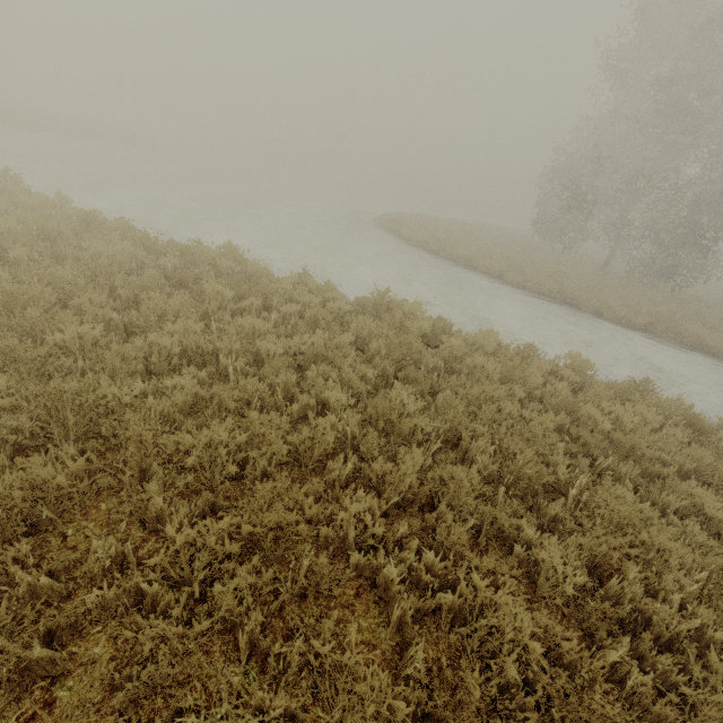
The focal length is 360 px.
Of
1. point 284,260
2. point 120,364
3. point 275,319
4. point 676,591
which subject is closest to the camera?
point 676,591

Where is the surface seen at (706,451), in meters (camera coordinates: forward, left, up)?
(5.96, -5.69, -1.48)

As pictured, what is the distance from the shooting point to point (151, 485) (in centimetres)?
309

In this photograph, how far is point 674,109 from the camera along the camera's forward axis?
17.5m

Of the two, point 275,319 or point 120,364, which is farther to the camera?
point 275,319

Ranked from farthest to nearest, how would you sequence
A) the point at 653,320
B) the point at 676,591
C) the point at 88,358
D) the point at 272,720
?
1. the point at 653,320
2. the point at 88,358
3. the point at 676,591
4. the point at 272,720

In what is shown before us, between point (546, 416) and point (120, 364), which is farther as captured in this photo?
point (546, 416)

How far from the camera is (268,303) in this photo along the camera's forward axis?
7477 mm

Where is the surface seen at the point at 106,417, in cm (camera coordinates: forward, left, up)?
(405, 285, -63)

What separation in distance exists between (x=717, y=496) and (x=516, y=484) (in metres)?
2.77

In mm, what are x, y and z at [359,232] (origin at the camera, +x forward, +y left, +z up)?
(19953, 94, 7139)

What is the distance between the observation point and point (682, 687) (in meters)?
2.59

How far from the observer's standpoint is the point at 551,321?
12703 millimetres

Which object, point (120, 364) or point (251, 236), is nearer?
point (120, 364)

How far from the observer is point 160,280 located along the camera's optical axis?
23.2 ft

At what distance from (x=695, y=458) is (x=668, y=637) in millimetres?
3384

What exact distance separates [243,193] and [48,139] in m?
14.7

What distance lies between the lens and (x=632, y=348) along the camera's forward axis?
39.2ft

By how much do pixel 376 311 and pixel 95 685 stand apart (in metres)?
7.61

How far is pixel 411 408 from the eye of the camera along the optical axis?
4746mm

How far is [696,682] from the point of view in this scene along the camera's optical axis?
2939mm

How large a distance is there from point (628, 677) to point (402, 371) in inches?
167

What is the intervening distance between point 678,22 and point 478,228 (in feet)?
49.6
